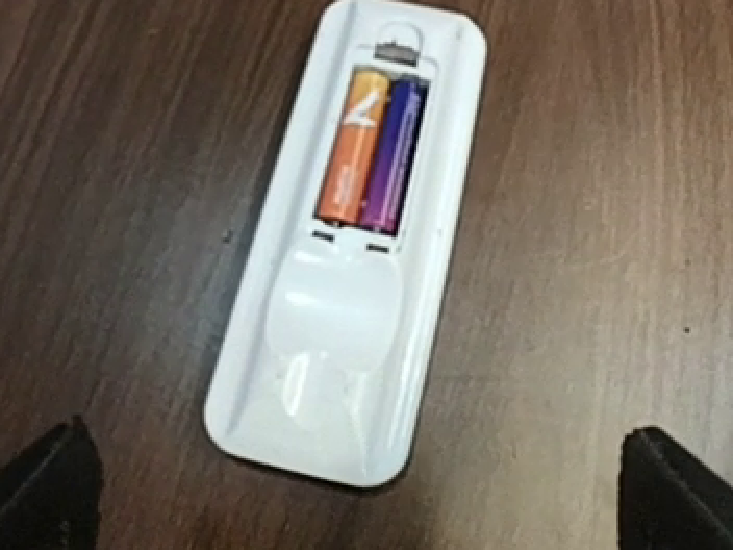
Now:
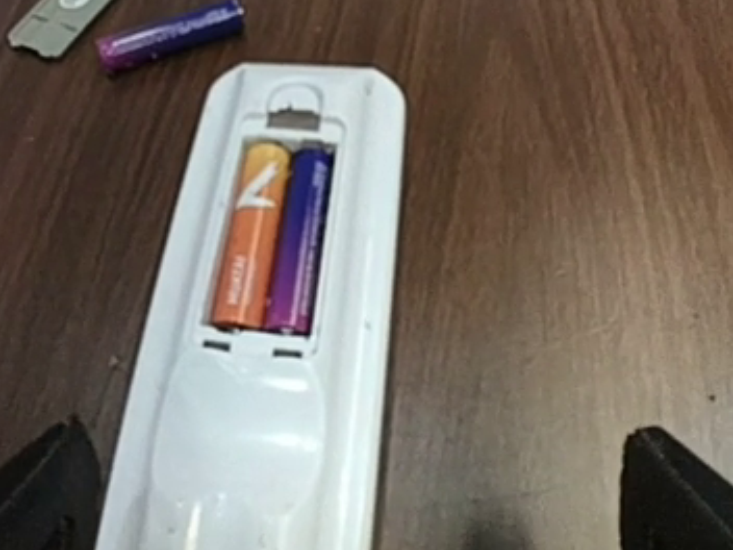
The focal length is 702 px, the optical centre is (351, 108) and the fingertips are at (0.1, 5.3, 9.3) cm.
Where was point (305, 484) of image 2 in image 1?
[380, 351]
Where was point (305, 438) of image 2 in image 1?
[384, 316]
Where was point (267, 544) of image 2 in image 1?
[349, 394]
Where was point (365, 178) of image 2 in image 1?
[450, 112]
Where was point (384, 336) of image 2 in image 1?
[449, 242]
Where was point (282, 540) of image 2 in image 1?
[359, 392]
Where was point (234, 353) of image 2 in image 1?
[336, 243]
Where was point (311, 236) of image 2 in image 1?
[402, 154]
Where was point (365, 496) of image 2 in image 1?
[421, 365]
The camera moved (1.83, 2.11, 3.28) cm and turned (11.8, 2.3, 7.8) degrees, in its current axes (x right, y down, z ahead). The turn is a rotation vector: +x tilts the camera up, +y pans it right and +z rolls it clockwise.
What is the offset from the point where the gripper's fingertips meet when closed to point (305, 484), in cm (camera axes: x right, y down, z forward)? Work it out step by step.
Same point in image 1: (380, 351)
Lens distortion: too large to triangulate
Estimated depth ≈ 10.7 cm
Right of the camera ≈ -0.8 cm
Down from the camera ≈ 6.4 cm
Offset = (right, down, depth) − fingertips = (-0.8, 6.4, 10.7) − (0.1, 5.3, 9.3) = (-0.9, 1.1, 1.4) cm
Between the fingers? maybe
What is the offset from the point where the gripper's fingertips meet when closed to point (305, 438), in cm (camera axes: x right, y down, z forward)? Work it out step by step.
Same point in image 1: (384, 316)
Lens distortion: large, but it has little effect on this depth
Without the rotation = (384, 316) rotated by (-11.8, -2.3, -7.8) degrees = (398, 480)
Shift in x = 398 − 305 = 93 px
Pixels from centre = 398 − 351 = 47 px
Depth = (focal length × move right − pixels from centre × move ahead) ÷ shift = (702 × 1.83 − 47 × 3.28) ÷ 93 = (1284.66 − 154.16) ÷ 93 = 1130.5 ÷ 93 = 12.2 cm
Right of the camera ≈ -0.9 cm
Down from the camera ≈ 6.2 cm
Offset = (right, down, depth) − fingertips = (-0.9, 6.2, 12.2) − (0.1, 5.3, 9.3) = (-1.0, 0.9, 2.9) cm
Between the fingers? no
